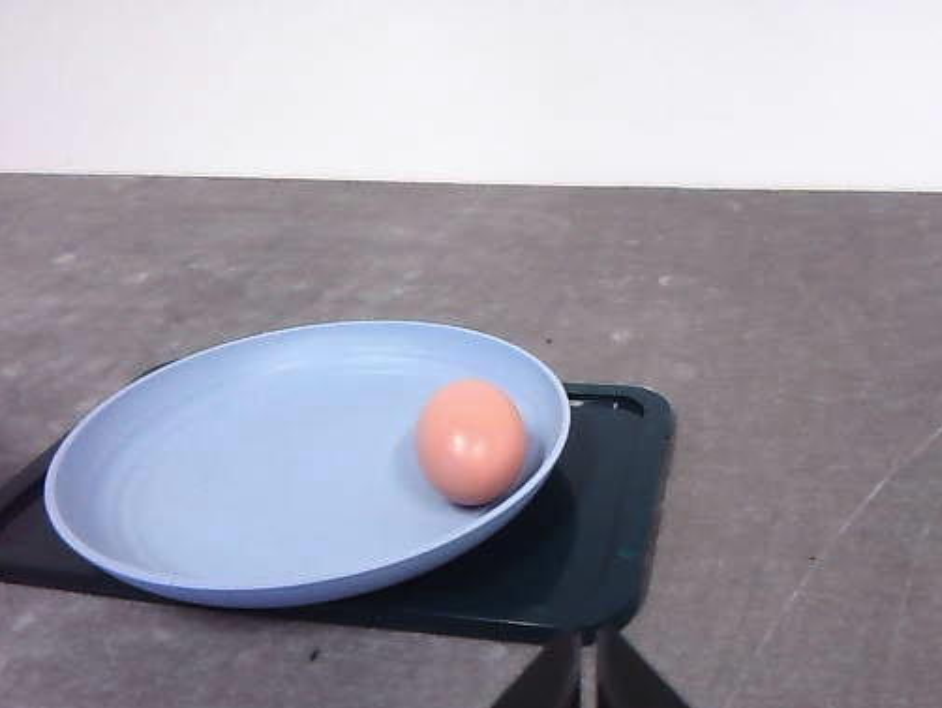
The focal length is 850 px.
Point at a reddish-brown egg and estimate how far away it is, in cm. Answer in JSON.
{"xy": [471, 442], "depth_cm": 31.6}
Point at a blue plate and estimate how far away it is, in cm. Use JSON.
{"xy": [250, 470], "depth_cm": 36.4}
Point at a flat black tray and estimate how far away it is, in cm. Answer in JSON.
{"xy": [597, 545], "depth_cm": 32.2}
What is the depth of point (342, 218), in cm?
67.1
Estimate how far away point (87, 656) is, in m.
0.287
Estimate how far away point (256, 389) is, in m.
0.406
